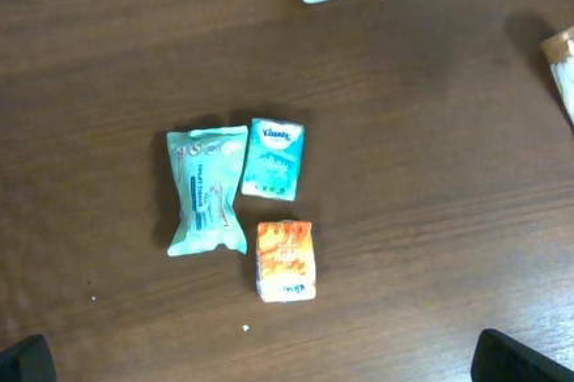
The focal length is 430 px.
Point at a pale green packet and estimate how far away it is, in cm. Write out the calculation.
Pixel: (205, 151)
Opposite edges: (207, 130), (207, 250)
Apparent size = 250 - 130 = 120 px
Actual size ≈ 11.5 cm
Depth = focal length * actual size / apparent size = 430 * 11.5 / 120 = 41.2 cm
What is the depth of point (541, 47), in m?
0.46
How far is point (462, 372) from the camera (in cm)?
43.5
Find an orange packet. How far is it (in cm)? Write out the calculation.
Pixel: (284, 237)
Opposite edges: (283, 221), (287, 301)
Apparent size = sqrt((287 - 283)^2 + (301 - 221)^2) = 80 px
Actual size ≈ 7.6 cm
Depth = focal length * actual size / apparent size = 430 * 7.6 / 80 = 40.9 cm
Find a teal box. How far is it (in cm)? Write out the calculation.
Pixel: (275, 144)
Opposite edges: (267, 196), (279, 121)
Apparent size = sqrt((279 - 267)^2 + (196 - 121)^2) = 76 px
Actual size ≈ 7.4 cm
Depth = focal length * actual size / apparent size = 430 * 7.4 / 76 = 41.9 cm
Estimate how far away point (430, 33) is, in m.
0.46
